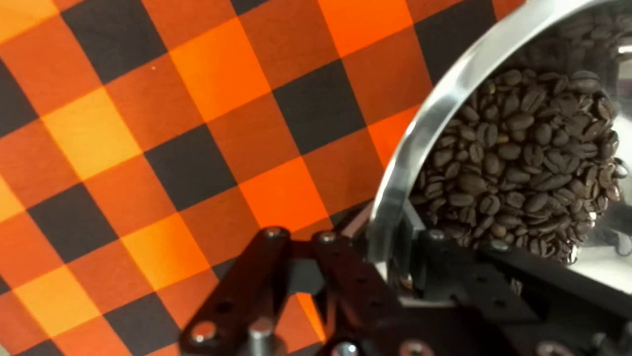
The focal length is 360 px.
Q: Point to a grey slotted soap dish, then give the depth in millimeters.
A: No grey slotted soap dish visible
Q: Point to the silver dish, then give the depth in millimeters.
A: (419, 133), 133 mm
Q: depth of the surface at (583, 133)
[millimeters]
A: ~190 mm
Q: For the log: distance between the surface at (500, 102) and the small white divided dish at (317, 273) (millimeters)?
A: Not in frame
